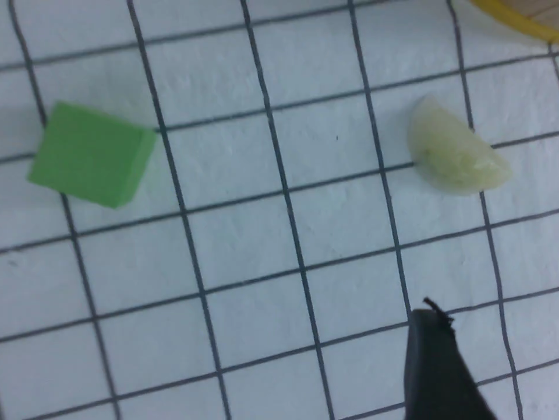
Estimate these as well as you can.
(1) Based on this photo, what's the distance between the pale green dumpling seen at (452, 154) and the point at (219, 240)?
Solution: Somewhere around 12.3 cm.
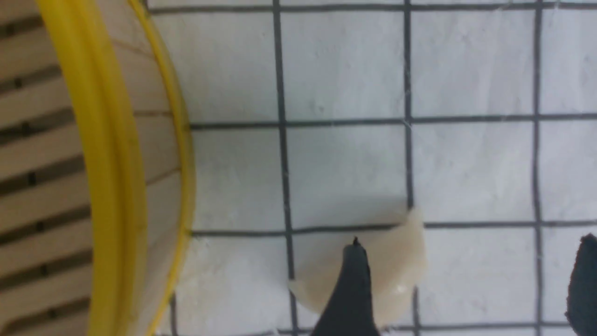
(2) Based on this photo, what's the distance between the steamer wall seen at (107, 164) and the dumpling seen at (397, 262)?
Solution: Somewhere around 11.6 cm.
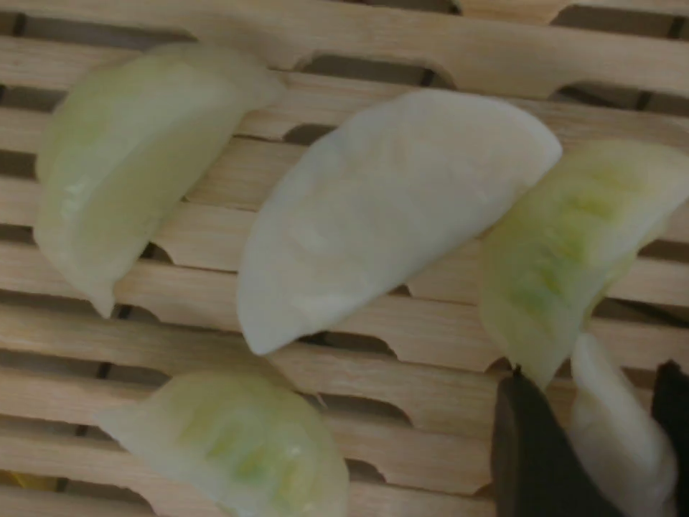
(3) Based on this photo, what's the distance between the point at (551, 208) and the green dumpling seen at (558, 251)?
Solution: Somewhere around 0.8 cm.
